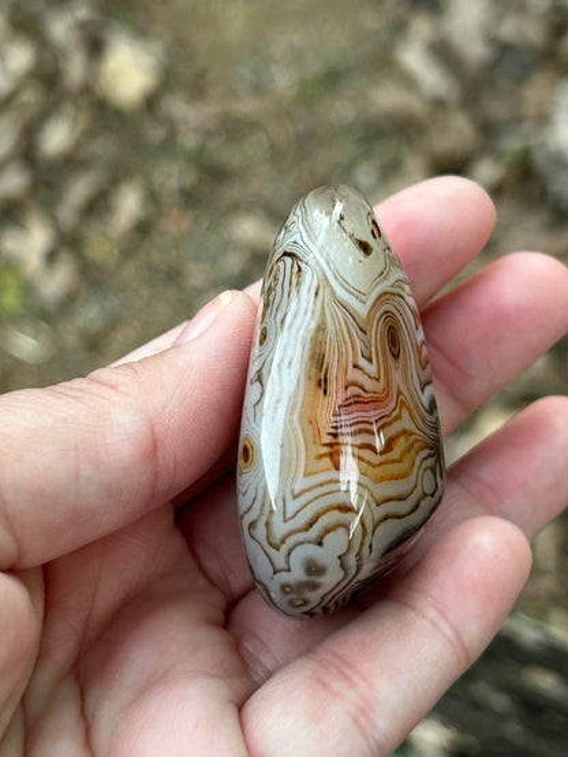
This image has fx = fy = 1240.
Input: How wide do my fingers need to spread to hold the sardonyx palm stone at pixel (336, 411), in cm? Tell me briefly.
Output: I'd estimate 2.8 centimetres.
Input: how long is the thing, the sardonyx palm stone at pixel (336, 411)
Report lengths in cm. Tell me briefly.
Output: It measures roughly 6.3 centimetres.
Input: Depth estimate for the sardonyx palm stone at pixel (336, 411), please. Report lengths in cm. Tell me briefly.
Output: Depth: 18.1 centimetres.
